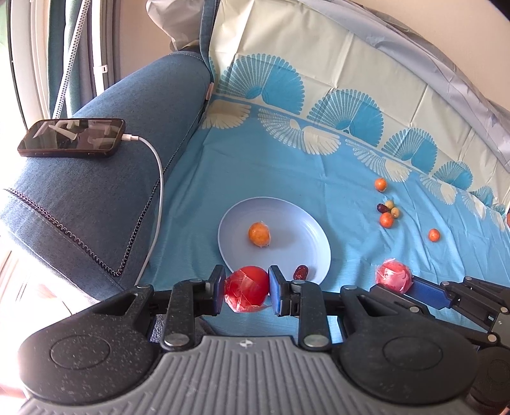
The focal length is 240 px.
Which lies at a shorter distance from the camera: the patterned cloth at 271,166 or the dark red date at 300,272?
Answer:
the dark red date
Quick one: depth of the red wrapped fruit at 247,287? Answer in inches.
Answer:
5.3 inches
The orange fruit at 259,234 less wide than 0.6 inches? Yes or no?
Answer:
no
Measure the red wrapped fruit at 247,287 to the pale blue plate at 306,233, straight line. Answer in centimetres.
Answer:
32.1 centimetres
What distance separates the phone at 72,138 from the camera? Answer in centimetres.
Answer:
23.7 centimetres
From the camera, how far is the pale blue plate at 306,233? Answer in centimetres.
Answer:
43.5 centimetres
